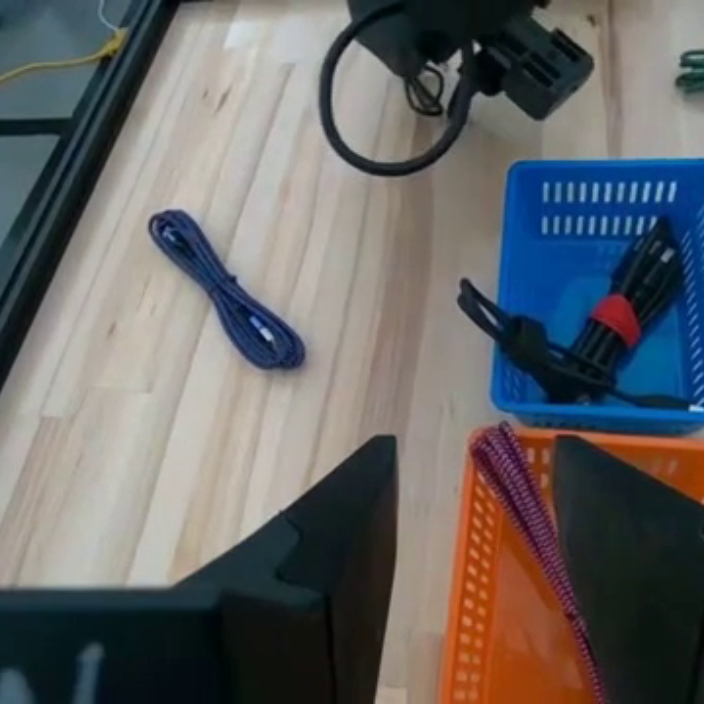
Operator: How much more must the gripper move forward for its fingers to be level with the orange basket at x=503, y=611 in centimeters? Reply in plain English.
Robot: Close to 14.7 cm.
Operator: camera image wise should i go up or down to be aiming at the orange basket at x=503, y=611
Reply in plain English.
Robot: Down in the wrist-cam view.
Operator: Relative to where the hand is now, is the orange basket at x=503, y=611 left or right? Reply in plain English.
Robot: Should be right.
